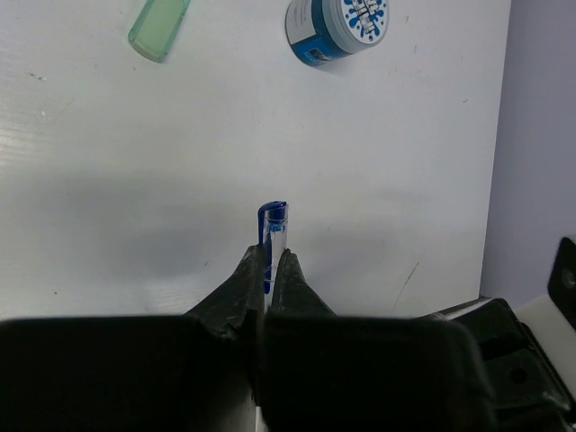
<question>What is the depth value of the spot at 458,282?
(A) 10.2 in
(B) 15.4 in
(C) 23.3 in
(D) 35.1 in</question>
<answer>(C) 23.3 in</answer>
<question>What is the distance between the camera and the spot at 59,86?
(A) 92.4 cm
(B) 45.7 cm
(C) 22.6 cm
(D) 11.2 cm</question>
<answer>(C) 22.6 cm</answer>
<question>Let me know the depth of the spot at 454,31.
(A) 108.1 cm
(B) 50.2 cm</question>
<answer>(B) 50.2 cm</answer>
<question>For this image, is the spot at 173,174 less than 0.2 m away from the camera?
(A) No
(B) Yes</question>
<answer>(A) No</answer>
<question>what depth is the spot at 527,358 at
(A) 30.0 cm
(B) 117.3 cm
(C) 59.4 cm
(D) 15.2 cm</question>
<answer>(D) 15.2 cm</answer>
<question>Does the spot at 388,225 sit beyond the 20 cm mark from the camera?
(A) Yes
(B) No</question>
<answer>(A) Yes</answer>
